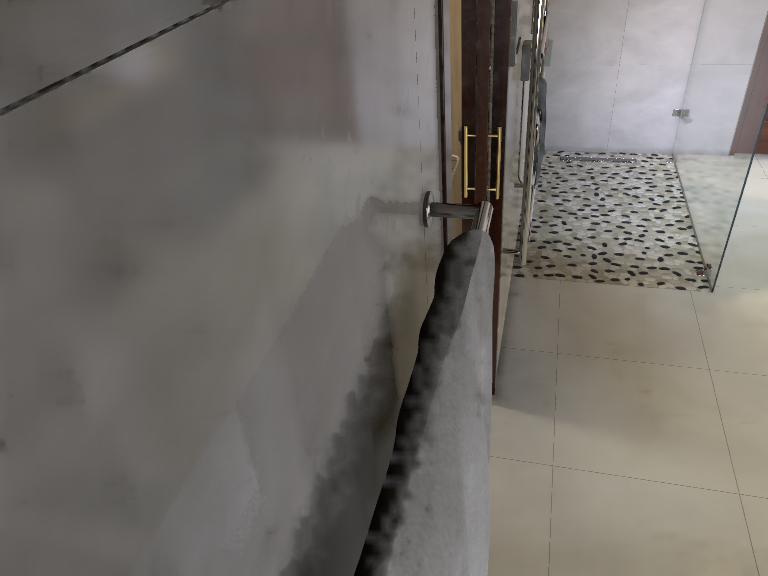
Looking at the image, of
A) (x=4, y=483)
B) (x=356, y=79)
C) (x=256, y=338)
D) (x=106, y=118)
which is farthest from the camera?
(x=356, y=79)

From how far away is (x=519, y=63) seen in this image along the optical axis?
2.303 metres

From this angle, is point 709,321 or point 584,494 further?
point 709,321

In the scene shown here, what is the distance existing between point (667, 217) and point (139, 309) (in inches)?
146.87

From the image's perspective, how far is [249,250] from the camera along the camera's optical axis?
0.300 metres

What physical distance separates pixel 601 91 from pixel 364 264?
13.251 ft

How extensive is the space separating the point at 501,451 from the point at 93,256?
222.8 cm

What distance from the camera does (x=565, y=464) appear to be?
2.199 m

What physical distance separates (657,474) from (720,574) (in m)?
0.370

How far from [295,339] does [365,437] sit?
0.699 ft

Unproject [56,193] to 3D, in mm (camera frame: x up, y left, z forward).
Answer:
(28, 97, 179)

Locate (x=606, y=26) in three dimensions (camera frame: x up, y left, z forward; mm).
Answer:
(1641, -1396, 3800)

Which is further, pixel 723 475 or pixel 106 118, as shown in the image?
pixel 723 475

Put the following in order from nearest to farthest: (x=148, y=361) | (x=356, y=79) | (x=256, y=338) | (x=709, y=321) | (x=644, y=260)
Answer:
(x=148, y=361)
(x=256, y=338)
(x=356, y=79)
(x=709, y=321)
(x=644, y=260)

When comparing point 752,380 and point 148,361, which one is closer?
point 148,361

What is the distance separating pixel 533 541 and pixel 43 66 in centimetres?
208.9

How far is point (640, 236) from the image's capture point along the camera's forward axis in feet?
11.029

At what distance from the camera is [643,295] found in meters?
2.946

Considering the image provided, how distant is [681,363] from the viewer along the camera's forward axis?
100.78 inches

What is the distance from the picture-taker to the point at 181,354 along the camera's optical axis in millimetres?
250

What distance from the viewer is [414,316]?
0.725 meters

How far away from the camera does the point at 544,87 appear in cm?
222.3

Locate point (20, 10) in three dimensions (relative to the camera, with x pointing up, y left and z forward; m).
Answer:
(0.074, 0.097, 0.162)
